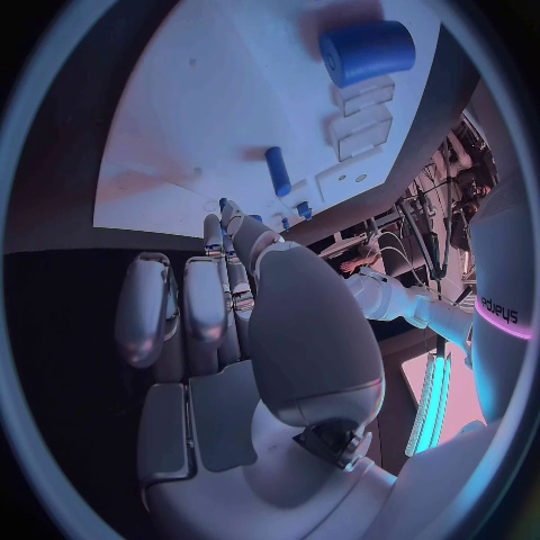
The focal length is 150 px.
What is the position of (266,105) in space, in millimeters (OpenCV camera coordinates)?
(0, -102, 91)

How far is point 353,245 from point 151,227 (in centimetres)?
177.8

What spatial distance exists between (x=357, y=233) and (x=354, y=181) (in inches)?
64.18

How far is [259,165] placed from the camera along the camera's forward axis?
0.496ft

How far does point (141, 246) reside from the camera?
0.206 meters

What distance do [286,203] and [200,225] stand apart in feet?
0.493

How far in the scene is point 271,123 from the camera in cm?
10.7

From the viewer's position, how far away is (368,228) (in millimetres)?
1315

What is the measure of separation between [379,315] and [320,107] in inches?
15.37

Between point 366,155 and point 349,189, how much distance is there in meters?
0.098

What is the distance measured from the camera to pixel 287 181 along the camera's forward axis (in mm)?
123

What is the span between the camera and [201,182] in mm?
144

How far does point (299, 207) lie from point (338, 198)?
0.106 m

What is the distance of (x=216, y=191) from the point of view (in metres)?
0.171

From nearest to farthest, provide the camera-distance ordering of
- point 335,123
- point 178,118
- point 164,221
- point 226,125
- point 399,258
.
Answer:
point 178,118
point 226,125
point 335,123
point 164,221
point 399,258

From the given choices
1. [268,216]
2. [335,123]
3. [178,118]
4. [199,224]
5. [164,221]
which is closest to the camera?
[178,118]

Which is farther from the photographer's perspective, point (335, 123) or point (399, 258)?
point (399, 258)

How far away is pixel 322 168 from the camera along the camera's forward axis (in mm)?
192

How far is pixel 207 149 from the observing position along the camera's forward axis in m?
0.108

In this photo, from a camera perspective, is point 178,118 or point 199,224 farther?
point 199,224

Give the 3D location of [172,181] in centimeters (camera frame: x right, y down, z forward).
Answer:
(-9.1, -6.9, 12.2)

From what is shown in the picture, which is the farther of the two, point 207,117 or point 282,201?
point 282,201

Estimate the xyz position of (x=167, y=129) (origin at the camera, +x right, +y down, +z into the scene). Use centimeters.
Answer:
(-6.9, -7.8, 7.5)
